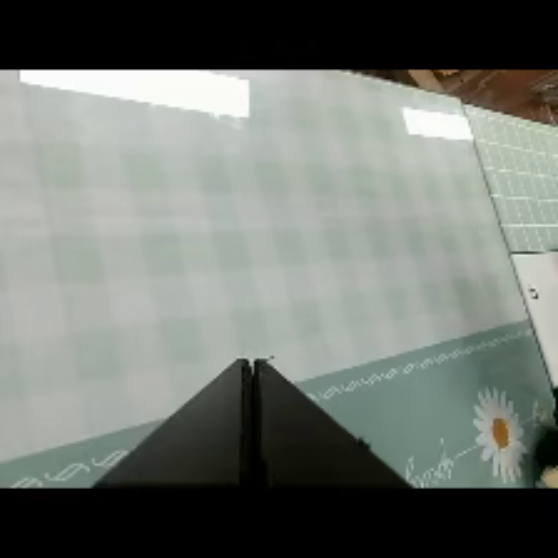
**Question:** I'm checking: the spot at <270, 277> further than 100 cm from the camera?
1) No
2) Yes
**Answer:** 1) No

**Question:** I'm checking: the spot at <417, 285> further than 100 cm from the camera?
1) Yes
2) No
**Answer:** 2) No

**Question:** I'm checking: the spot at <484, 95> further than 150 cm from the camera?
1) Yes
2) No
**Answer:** 1) Yes

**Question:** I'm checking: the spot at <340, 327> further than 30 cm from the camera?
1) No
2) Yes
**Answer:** 2) Yes

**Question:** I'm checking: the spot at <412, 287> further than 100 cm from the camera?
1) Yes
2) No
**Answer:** 2) No

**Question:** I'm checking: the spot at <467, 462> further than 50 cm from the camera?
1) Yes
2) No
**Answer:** 1) Yes

